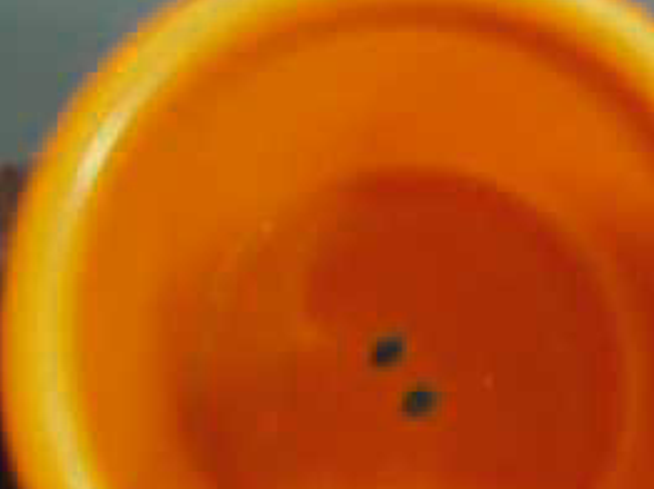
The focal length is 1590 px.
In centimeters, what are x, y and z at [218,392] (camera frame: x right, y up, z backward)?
(-0.9, -1.3, -13.9)

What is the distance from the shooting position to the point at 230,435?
13.9 centimetres

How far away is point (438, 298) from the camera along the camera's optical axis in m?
0.144

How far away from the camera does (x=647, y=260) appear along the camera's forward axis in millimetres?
124

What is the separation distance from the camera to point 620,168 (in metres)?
0.123

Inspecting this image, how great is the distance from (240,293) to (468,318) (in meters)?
0.021

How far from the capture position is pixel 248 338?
0.465ft

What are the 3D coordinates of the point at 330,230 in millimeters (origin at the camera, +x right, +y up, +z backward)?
(0, 1, -143)

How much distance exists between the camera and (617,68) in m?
0.114

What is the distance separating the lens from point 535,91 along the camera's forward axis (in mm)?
123

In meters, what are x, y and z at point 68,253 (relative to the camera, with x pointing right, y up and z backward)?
(-0.018, -0.001, -0.110)

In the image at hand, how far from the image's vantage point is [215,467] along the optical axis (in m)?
0.136

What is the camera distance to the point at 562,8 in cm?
11.4

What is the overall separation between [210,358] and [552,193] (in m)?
0.033
